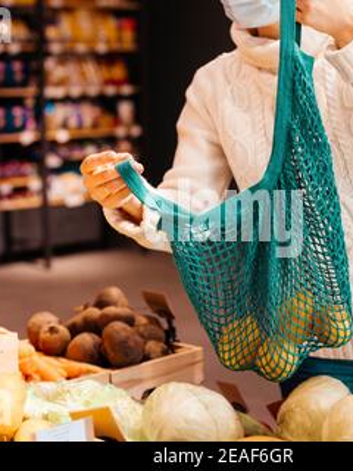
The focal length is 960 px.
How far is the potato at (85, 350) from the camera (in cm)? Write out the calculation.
Opposite edges: (66, 348), (101, 348)
Physical size: about 9.6 cm
Apparent size = 101 - 66 = 35 px
Depth = focal length * physical size / apparent size = 960 * 9.6 / 35 = 263.3 cm
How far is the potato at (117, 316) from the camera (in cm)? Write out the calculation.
Opposite edges: (98, 319), (134, 314)
Physical size: about 10.7 cm
Apparent size = sqrt((134 - 98)^2 + (319 - 314)^2) = 36 px
Depth = focal length * physical size / apparent size = 960 * 10.7 / 36 = 285.3 cm
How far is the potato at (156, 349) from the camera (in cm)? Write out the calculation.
Opposite edges: (144, 352), (169, 352)
Physical size: about 6.8 cm
Apparent size = 169 - 144 = 25 px
Depth = focal length * physical size / apparent size = 960 * 6.8 / 25 = 261.1 cm
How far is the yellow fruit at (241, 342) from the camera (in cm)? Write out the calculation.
Opposite edges: (239, 318), (239, 371)
Physical size: about 9.6 cm
Apparent size = 371 - 318 = 53 px
Depth = focal length * physical size / apparent size = 960 * 9.6 / 53 = 173.9 cm
